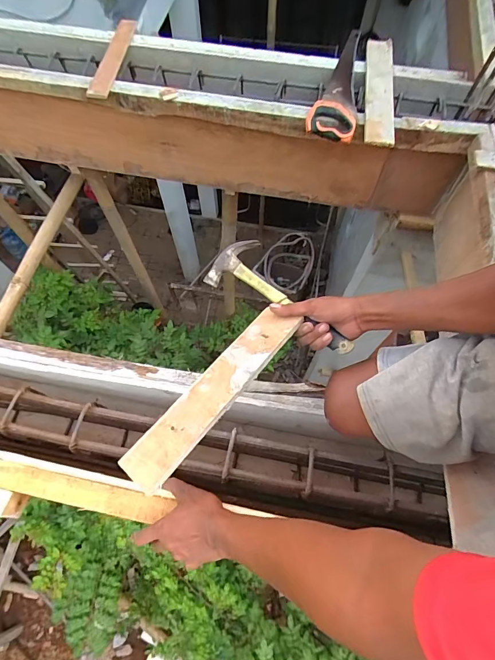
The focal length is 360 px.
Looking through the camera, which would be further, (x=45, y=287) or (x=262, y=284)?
(x=45, y=287)

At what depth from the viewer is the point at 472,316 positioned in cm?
46.4

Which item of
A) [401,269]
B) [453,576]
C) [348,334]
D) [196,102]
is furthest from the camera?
[401,269]

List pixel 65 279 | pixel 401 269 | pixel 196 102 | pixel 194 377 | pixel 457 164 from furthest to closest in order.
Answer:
1. pixel 65 279
2. pixel 401 269
3. pixel 457 164
4. pixel 196 102
5. pixel 194 377

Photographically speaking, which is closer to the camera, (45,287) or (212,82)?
(212,82)

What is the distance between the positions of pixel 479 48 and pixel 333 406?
144.5 centimetres

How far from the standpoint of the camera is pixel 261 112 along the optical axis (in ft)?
3.377

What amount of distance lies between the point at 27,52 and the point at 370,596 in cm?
152.6

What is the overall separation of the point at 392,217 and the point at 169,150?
822mm

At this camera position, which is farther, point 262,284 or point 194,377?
point 194,377

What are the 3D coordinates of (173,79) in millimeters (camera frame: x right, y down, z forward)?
(-226, -768, 1115)

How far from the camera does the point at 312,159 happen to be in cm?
115.4

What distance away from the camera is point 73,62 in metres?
1.083

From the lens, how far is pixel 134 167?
1.313 metres

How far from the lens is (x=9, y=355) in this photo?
27.59 inches

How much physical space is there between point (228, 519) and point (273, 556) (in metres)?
0.125

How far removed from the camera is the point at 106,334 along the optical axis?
2.082 m

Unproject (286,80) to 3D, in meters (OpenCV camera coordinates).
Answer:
(0.118, -0.750, 1.091)

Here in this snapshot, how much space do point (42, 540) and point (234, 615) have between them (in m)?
0.919

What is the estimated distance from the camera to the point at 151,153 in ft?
4.029

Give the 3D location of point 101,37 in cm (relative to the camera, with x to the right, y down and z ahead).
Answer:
(-44.4, -89.0, 110.4)

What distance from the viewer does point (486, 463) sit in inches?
23.29

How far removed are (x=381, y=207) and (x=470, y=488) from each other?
991mm
